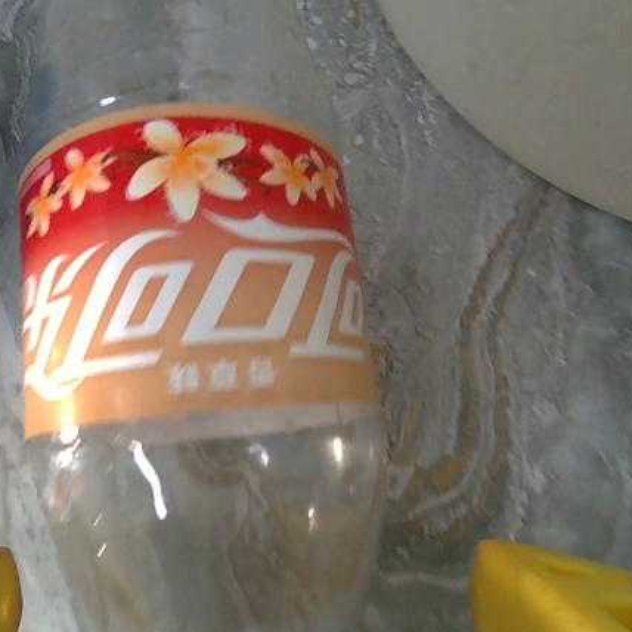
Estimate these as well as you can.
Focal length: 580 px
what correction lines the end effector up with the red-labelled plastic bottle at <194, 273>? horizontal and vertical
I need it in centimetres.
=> 0.7 left / 4.8 up
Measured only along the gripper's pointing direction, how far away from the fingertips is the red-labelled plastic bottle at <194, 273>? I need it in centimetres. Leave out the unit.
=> 0.8
